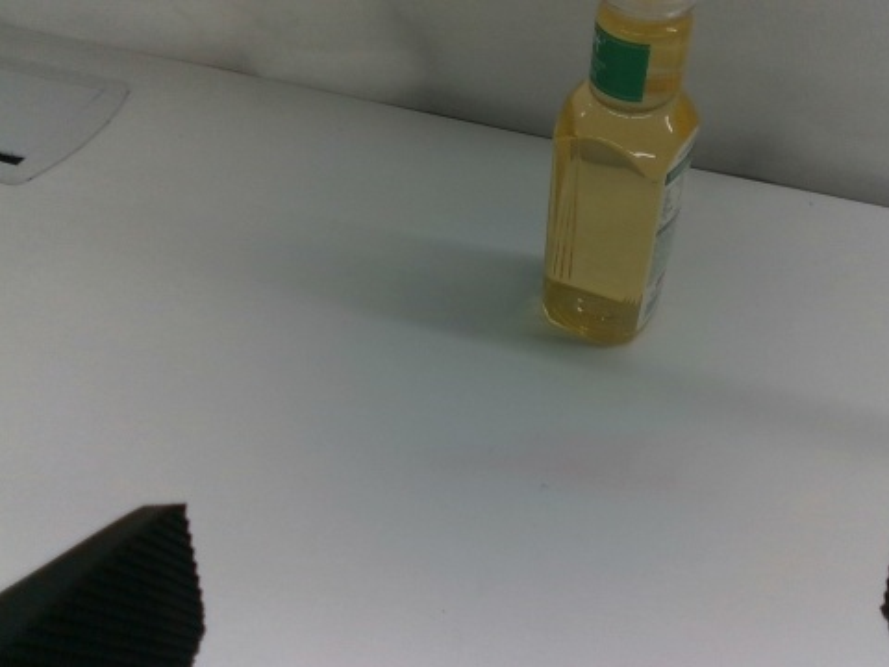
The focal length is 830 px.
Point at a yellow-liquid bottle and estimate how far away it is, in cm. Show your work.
Position in the image: (621, 195)
Endpoints: (553, 151), (683, 181)
Apparent span = √((683 - 553)² + (181 - 151)²) = 133 px
Actual span ≈ 6.1 cm
Depth = focal length · actual span / apparent span = 830 · 6.1 / 133 = 38.1 cm
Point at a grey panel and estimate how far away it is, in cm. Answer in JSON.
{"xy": [0, 112], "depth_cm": 58.2}
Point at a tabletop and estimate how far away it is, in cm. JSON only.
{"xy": [389, 462], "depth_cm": 40.6}
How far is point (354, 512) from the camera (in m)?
0.39
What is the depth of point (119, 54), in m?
0.65
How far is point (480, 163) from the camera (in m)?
0.58
